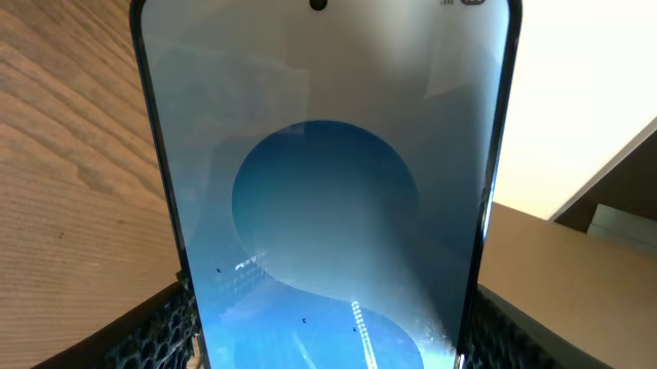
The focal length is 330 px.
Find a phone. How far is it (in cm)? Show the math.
Pixel: (326, 101)
Endpoints: (164, 184), (493, 184)
Apparent size = 493 - 164 = 329 px
True size ~ 7.4 cm
Depth = focal length * true size / apparent size = 330 * 7.4 / 329 = 7.4 cm
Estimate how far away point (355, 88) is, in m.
0.067
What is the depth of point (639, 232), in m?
0.755
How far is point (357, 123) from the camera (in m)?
0.070
